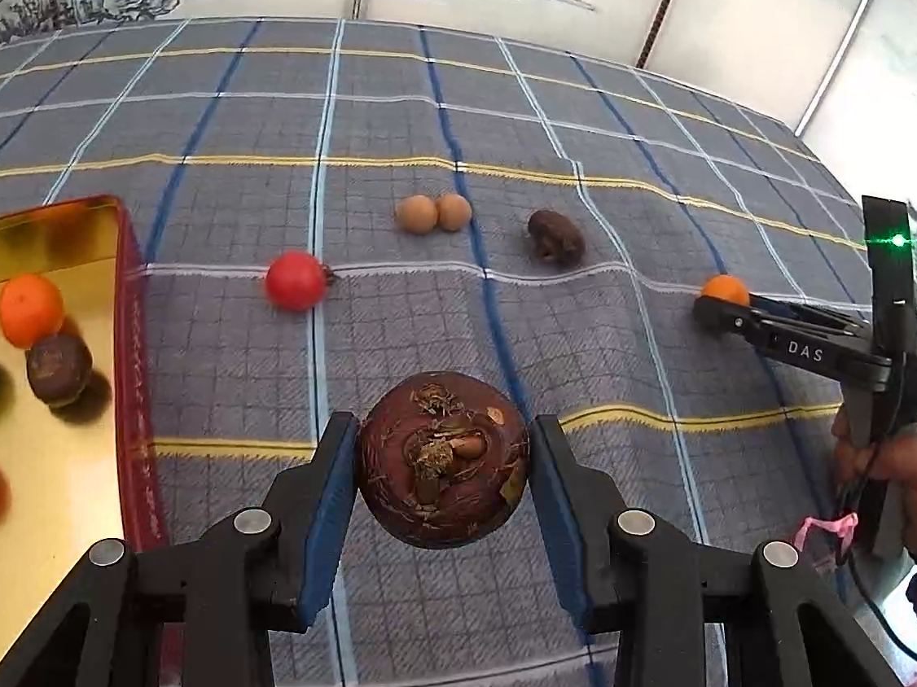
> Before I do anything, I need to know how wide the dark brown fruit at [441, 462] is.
39 millimetres
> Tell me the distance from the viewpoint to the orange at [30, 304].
192 millimetres
